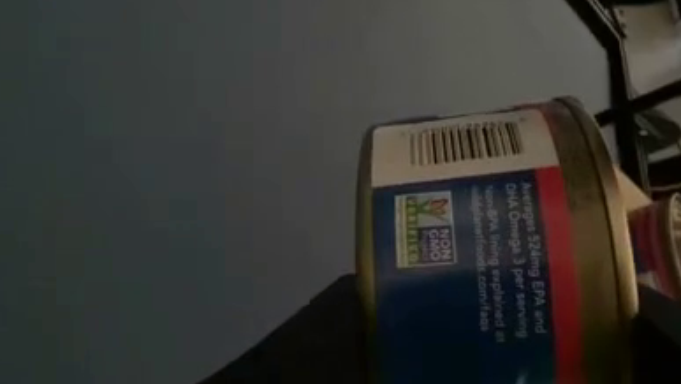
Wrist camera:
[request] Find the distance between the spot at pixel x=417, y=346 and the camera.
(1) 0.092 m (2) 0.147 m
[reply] (1)
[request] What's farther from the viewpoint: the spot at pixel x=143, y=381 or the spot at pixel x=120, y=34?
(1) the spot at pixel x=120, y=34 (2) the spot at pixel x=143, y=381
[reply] (1)
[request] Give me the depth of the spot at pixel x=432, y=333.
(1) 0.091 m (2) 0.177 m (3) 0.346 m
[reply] (1)
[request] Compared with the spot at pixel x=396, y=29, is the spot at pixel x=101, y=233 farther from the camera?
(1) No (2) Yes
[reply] (1)
